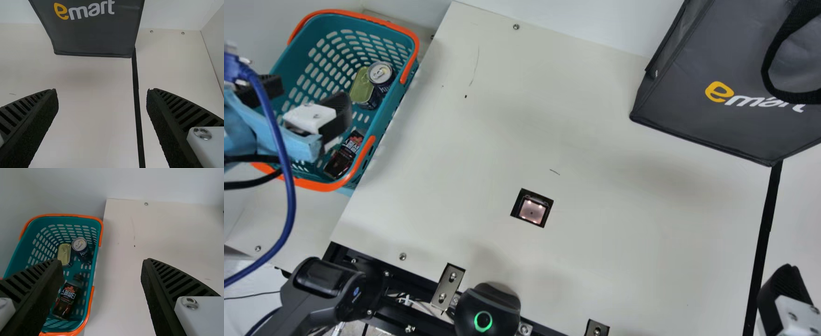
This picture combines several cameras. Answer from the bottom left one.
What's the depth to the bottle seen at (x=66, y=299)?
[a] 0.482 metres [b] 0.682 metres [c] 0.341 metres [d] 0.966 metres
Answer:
[a] 0.482 metres
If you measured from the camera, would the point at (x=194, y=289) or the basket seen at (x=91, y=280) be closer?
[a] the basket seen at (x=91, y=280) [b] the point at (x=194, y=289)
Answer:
[b] the point at (x=194, y=289)
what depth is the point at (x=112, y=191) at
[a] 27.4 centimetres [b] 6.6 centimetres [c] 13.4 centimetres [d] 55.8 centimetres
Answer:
[d] 55.8 centimetres
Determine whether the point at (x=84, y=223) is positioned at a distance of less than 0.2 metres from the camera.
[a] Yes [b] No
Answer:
[b] No
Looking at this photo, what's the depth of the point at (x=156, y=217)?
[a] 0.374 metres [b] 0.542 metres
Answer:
[b] 0.542 metres
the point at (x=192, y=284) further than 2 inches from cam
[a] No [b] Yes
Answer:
[b] Yes
